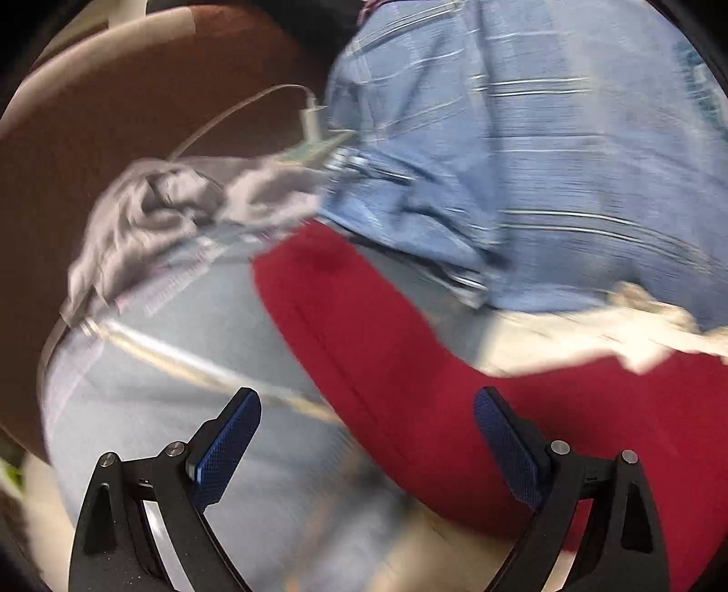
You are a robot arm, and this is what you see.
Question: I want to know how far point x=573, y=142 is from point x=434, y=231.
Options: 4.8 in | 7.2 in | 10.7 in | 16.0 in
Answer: 7.2 in

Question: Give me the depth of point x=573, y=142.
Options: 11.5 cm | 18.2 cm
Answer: 18.2 cm

